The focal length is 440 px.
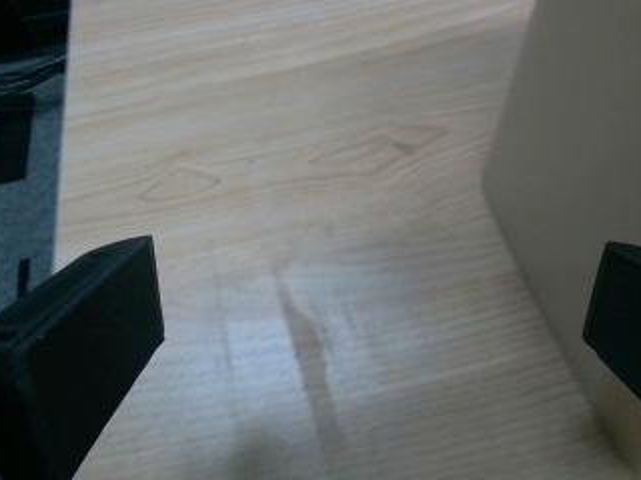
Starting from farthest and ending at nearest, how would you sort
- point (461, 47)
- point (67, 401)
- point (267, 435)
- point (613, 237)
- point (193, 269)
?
point (461, 47), point (193, 269), point (267, 435), point (613, 237), point (67, 401)

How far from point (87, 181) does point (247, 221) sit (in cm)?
7.4

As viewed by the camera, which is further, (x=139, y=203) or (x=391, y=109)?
(x=391, y=109)

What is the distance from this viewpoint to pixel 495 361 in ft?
0.439

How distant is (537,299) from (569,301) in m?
0.020

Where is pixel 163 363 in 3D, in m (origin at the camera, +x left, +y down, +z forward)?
(0.050, 0.039, 0.139)

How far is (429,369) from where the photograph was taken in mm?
134

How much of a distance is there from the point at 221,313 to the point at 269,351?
0.86 inches

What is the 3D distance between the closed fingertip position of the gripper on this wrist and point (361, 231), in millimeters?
51

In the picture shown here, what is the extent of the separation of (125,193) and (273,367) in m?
0.098

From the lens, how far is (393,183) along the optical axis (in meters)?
0.175

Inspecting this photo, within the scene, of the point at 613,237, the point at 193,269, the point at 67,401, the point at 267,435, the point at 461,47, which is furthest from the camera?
the point at 461,47

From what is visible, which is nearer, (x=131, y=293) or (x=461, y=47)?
(x=131, y=293)

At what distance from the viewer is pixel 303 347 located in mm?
140

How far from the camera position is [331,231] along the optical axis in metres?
0.164

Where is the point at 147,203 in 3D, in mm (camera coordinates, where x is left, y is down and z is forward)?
(69, -15, 176)

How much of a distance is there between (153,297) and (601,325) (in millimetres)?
88

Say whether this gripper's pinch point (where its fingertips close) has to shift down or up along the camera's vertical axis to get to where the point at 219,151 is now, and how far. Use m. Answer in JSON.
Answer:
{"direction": "up", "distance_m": 0.046}

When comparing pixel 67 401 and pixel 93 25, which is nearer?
pixel 67 401

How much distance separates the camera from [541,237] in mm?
135

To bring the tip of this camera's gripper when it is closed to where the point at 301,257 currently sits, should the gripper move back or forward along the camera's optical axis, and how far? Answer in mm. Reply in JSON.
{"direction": "forward", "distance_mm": 45}

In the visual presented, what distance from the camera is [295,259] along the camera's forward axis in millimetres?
158

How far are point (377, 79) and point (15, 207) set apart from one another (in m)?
1.066

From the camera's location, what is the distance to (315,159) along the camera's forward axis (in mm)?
185

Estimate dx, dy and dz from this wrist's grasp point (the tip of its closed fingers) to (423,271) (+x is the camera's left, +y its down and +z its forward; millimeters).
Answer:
(-24, 3, 39)

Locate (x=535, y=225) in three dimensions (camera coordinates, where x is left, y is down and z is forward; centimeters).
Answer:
(-6.9, -0.5, 13.7)

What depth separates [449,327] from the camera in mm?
141
